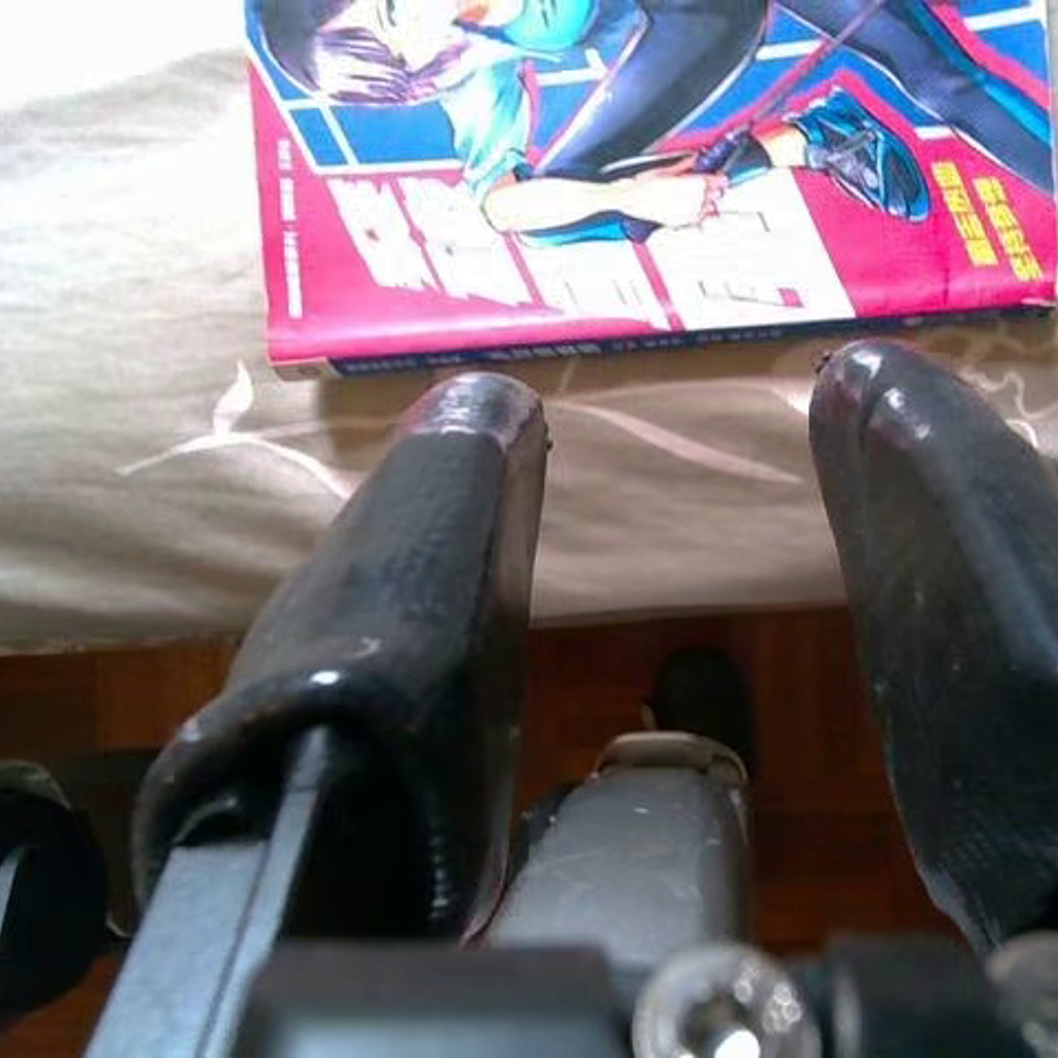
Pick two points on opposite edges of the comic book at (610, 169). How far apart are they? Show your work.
Physical size: about 21.8 cm
Edge pixels: (260, 189), (1050, 146)
Size in the image = sqrt((1050 - 260)^2 + (189 - 146)^2) = 791 px
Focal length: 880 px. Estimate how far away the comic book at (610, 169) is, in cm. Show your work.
Depth = focal length * physical size / size in the image = 880 * 21.8 / 791 = 24.3 cm
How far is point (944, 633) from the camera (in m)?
0.066
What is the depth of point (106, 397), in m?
0.260
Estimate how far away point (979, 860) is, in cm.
6.6
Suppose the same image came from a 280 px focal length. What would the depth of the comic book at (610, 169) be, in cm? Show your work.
Depth = focal length * physical size / size in the image = 280 * 21.8 / 791 = 7.7 cm
